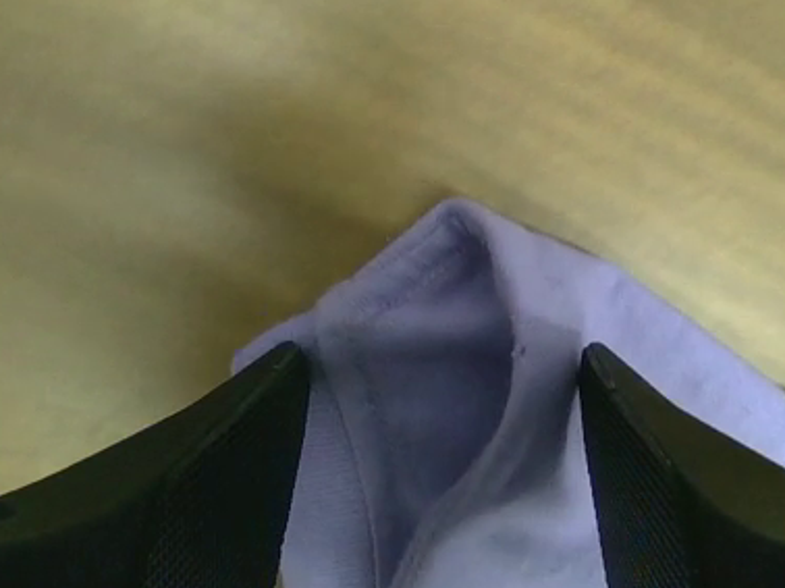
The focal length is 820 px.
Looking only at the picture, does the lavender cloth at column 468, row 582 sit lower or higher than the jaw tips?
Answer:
Lower
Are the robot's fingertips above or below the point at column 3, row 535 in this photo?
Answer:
Above
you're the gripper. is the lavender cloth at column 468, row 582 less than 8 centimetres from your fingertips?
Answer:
Yep
